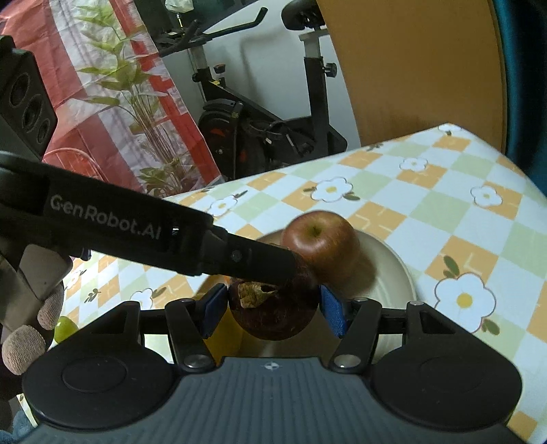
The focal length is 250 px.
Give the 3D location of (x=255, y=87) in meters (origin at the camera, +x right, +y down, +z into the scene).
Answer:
(-0.083, -0.744, 1.236)

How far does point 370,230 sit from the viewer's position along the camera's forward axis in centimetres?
24.8

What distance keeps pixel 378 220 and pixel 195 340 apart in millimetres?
234

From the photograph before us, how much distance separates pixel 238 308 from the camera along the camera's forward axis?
0.403ft

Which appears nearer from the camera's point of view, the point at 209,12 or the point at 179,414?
the point at 179,414

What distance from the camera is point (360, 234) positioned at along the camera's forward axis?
0.210 metres

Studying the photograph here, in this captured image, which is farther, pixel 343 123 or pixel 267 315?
pixel 343 123

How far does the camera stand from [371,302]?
9.2 cm

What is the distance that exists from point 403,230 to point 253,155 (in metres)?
1.047

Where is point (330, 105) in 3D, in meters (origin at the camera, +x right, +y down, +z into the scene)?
(0.265, -0.530, 1.018)

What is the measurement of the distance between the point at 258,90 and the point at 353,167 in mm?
1117

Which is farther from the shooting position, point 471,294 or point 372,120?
point 372,120

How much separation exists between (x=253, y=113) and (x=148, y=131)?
18.16 inches

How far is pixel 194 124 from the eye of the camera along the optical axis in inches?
43.52

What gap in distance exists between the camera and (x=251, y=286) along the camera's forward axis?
12.0cm

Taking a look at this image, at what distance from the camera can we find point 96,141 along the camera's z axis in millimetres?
796

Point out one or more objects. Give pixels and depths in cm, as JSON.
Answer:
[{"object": "bench", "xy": [455, 219], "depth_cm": 21.0}, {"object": "green fruit", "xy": [65, 329], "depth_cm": 25.4}]

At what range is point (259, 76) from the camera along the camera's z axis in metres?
1.167
